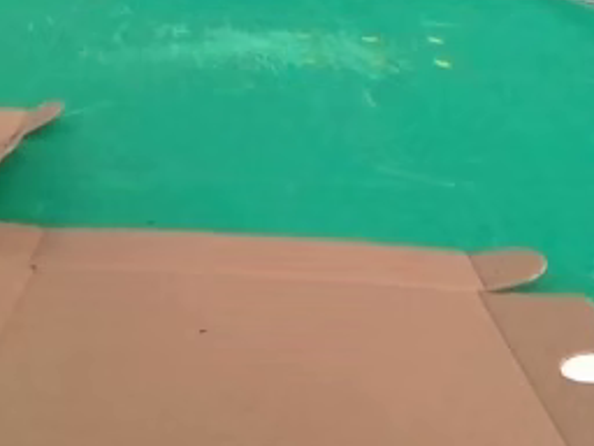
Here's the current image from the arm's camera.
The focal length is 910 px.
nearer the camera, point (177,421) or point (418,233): point (177,421)
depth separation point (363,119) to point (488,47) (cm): 13.4
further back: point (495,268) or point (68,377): point (495,268)
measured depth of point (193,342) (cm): 39.9
